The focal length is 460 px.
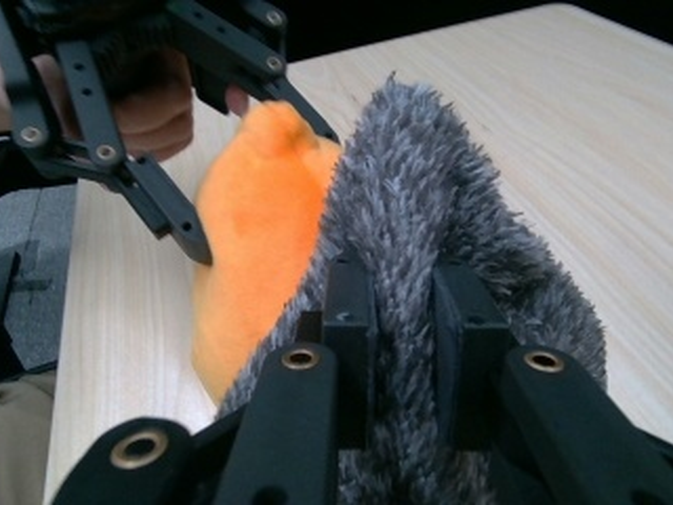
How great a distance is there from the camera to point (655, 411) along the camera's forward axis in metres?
0.208

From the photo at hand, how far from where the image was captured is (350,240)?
0.096 meters

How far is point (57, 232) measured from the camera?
4.760 ft

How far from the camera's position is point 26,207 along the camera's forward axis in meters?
1.565

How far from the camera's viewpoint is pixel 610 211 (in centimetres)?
30.5

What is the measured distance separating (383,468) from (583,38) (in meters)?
0.579

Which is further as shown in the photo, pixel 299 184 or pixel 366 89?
pixel 366 89

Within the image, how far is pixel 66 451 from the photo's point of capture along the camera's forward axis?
226 mm

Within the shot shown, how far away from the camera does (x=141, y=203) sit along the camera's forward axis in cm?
15.0

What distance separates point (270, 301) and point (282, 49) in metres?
0.111

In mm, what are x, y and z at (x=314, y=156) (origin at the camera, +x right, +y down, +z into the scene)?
(-7, -30, 143)

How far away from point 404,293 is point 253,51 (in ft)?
0.424

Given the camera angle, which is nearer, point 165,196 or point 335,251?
point 335,251

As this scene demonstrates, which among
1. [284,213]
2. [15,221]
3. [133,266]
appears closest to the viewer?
[284,213]

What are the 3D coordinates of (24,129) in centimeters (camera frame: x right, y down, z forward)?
(-9.7, -3.8, 14.4)

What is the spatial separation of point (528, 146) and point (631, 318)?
6.90 inches

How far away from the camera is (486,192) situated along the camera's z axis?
0.097 metres

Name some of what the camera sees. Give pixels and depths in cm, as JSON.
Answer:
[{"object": "grey sock", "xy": [430, 264], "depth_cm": 8.7}, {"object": "orange plush toy", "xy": [255, 243], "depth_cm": 14.1}]
